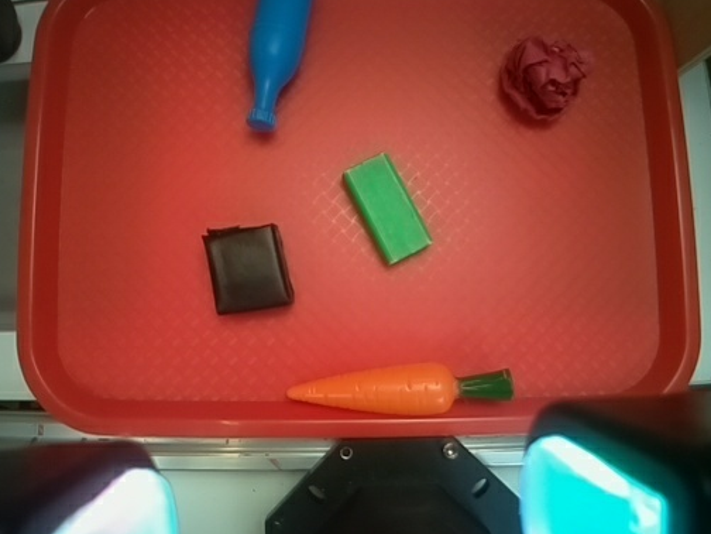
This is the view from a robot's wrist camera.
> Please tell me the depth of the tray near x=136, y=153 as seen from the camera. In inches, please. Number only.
11.0
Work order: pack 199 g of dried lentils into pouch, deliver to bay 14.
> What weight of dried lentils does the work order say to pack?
199 g
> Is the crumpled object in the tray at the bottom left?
No, it's at the top right.
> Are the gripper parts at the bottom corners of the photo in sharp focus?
No, they look blurry, with bright, glaring patches on them.
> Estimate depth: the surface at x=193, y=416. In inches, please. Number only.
9.9
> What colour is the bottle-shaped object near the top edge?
Blue
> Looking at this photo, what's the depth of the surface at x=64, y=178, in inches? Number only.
10.9
